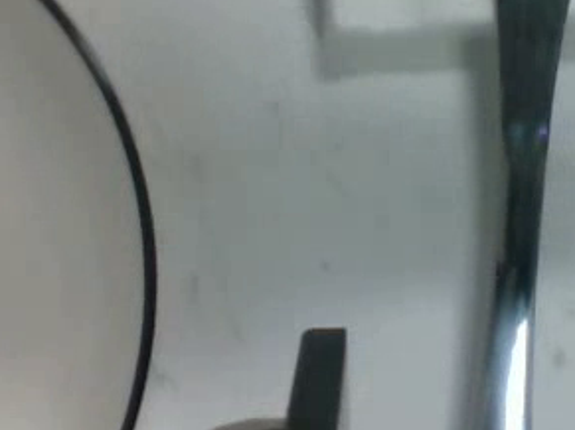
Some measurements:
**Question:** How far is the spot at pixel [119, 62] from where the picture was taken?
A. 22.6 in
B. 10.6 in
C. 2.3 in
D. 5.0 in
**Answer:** B.

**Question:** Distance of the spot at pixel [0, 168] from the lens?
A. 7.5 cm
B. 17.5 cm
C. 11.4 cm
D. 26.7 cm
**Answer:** D.

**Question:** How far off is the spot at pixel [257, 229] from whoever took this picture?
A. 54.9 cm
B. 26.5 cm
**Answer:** B.

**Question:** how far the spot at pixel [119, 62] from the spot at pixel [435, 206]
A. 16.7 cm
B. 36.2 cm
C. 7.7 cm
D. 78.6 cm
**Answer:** C.

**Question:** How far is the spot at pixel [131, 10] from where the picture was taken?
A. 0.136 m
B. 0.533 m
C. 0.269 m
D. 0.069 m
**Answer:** C.

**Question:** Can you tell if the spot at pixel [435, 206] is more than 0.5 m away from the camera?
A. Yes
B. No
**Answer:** B.

